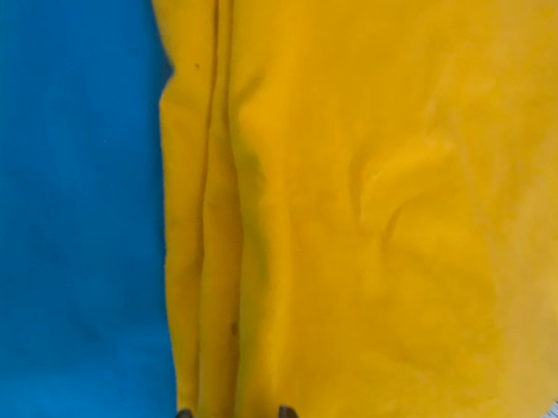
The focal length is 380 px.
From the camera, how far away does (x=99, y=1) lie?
4.12 inches

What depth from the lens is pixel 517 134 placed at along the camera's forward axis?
16.9 cm

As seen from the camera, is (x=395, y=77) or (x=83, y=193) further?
(x=395, y=77)

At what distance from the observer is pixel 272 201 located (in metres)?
0.106

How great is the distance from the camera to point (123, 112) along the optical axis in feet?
0.359

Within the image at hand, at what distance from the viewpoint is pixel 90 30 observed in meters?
0.104

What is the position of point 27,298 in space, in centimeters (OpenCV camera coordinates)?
(-7.1, 2.4, 9.8)

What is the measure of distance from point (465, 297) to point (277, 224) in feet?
0.273

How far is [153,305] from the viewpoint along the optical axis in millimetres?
114

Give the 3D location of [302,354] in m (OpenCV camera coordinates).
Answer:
(0.006, 0.039, 0.109)

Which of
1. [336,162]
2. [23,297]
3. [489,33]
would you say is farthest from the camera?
[489,33]

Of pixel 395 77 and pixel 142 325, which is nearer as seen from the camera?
pixel 142 325

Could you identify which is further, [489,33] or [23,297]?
[489,33]

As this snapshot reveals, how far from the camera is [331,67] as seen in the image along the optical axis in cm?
12.2

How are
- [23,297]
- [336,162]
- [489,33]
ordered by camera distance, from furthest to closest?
1. [489,33]
2. [336,162]
3. [23,297]

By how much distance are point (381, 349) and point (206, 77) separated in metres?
0.096

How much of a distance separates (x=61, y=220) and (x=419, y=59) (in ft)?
0.424

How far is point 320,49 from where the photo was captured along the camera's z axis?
120mm

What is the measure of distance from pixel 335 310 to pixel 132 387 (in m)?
0.066

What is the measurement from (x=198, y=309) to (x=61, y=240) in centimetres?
4.4

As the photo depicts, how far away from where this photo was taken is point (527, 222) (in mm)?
171

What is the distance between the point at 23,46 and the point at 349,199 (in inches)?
4.11

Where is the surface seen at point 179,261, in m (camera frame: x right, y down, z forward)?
(-0.030, 0.015, 0.107)
